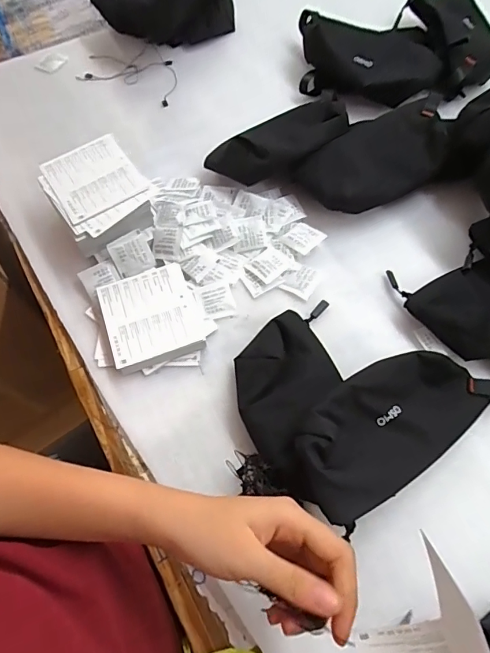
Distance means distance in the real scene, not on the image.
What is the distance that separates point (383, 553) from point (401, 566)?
0.051 ft

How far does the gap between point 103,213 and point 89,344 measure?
0.461 feet

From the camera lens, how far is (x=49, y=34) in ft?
2.52

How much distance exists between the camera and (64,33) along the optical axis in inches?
29.94

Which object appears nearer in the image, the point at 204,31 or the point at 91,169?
the point at 91,169

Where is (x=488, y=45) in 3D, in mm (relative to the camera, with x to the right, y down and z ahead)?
(330, -380, 599)

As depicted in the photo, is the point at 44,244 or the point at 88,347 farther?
the point at 44,244

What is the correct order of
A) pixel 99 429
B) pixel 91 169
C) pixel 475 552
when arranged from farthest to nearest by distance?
1. pixel 91 169
2. pixel 99 429
3. pixel 475 552

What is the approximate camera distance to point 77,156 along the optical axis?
520 mm

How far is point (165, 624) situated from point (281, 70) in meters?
0.70

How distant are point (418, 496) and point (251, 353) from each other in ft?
0.65

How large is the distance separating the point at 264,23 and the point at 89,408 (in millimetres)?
690

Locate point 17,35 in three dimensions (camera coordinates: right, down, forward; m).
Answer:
(-0.397, -0.507, 0.772)

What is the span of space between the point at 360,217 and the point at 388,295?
0.352 ft

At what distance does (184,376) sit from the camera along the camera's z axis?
1.480ft

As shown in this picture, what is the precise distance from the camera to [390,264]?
19.63 inches

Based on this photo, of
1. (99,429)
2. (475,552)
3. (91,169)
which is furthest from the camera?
(91,169)

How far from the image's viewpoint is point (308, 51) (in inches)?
25.98

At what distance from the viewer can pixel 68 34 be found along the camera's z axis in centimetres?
76.0

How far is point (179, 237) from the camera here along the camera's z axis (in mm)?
499

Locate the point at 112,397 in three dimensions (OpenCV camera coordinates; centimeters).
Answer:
(-13.3, 7.2, 44.5)

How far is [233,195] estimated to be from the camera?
1.753ft
